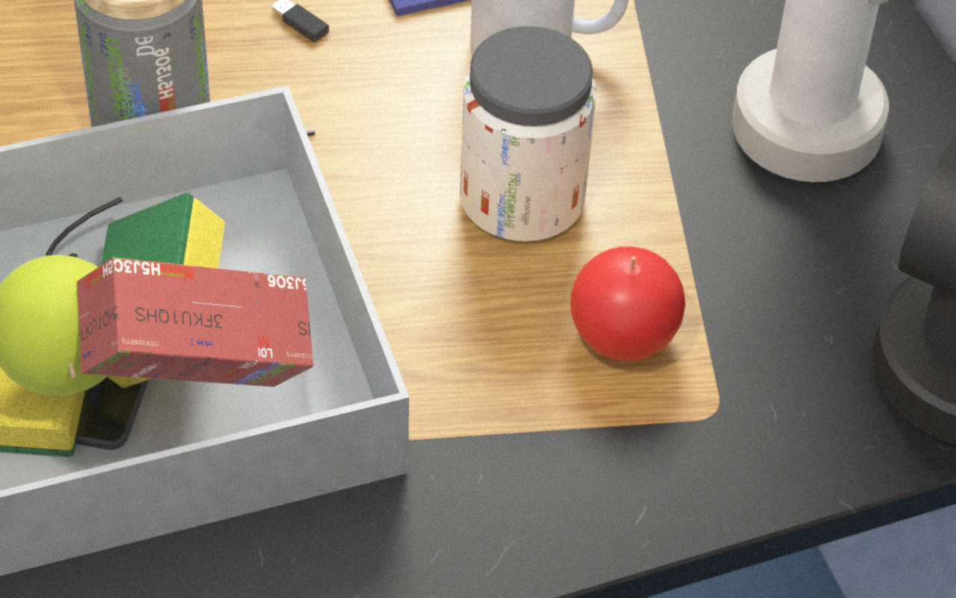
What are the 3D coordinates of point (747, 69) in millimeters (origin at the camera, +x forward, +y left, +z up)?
(1577, -182, 155)

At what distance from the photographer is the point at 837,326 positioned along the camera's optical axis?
1.480 meters

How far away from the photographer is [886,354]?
4.681ft

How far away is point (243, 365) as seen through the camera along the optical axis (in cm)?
132.7

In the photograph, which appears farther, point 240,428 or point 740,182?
point 740,182

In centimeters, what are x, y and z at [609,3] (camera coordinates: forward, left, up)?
(166.1, -9.4, 21.0)

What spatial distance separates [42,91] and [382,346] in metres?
0.370

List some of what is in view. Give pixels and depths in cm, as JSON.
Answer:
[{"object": "box", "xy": [193, 324], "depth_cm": 130.5}, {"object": "plug", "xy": [301, 20], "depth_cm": 162.8}]

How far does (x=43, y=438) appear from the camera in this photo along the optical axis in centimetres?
137.9

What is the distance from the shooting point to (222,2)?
1649 mm

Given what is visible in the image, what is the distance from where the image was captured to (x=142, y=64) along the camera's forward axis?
1.459 metres

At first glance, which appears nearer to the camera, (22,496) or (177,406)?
(22,496)

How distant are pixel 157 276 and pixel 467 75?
27.0 centimetres

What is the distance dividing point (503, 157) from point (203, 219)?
190 millimetres

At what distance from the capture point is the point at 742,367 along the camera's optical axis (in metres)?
1.457

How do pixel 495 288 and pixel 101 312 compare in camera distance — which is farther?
pixel 495 288

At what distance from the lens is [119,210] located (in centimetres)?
151.8

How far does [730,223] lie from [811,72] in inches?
4.38
